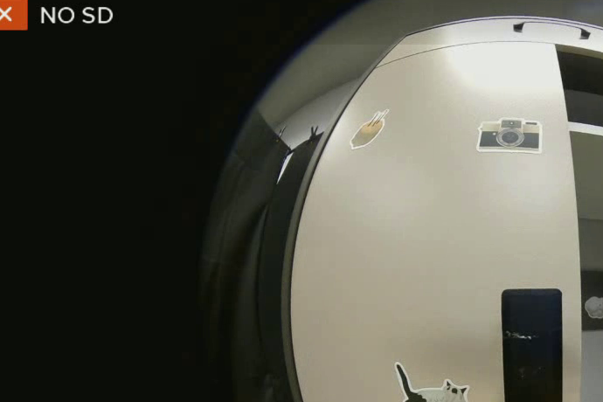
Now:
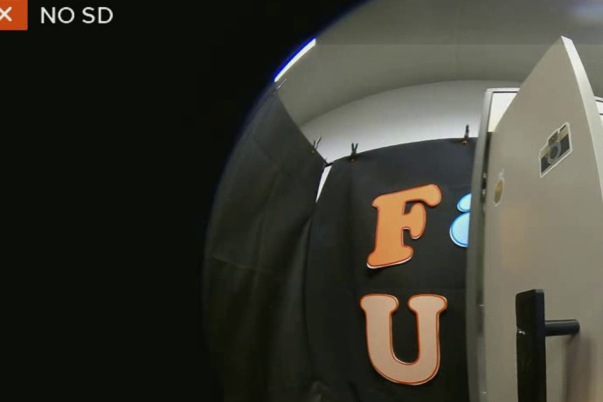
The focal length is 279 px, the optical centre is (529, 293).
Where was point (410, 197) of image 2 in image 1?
hidden
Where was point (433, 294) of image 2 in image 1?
hidden
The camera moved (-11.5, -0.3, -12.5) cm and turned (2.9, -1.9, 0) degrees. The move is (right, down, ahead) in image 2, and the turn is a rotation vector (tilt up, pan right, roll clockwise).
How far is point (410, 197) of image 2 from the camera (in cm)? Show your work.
Same point in image 1: hidden, so can't triangulate
Depth by eye ≈ 86.3 cm
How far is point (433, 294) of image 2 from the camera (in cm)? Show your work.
Same point in image 1: hidden, so can't triangulate
Depth by eye ≈ 81.6 cm
